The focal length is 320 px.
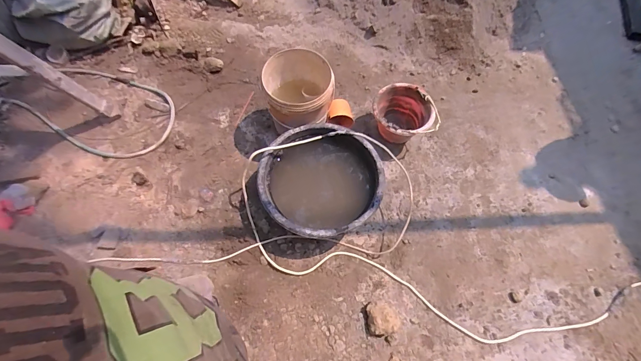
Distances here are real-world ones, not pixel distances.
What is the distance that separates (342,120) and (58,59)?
1.62m

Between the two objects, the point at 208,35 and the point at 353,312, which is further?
the point at 208,35

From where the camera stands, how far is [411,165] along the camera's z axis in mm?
1585

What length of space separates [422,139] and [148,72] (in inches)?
60.38

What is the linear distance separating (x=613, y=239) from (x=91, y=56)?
278.2 centimetres

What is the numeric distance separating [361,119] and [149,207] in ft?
3.66

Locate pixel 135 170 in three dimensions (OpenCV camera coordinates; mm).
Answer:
(-885, -46, 1551)

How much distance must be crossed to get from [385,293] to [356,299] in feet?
0.41

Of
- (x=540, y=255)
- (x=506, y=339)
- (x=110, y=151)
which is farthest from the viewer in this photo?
(x=110, y=151)

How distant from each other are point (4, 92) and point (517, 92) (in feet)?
8.98

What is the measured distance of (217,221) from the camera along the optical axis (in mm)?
1467

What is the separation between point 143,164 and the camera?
5.232ft

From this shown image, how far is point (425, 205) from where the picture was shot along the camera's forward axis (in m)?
1.51

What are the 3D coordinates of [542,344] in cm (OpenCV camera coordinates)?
(86.5, 63.8, 126.5)

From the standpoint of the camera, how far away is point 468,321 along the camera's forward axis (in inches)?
51.03

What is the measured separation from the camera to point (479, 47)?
5.932 feet

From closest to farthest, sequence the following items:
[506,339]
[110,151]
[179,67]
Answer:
1. [506,339]
2. [110,151]
3. [179,67]

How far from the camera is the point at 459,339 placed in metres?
1.27

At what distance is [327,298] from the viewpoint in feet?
4.30

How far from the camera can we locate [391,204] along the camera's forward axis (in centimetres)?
150.1

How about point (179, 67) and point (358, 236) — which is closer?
point (358, 236)

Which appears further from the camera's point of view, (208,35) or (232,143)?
(208,35)

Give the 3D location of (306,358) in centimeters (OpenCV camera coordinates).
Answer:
(-5.0, 65.0, 118.3)
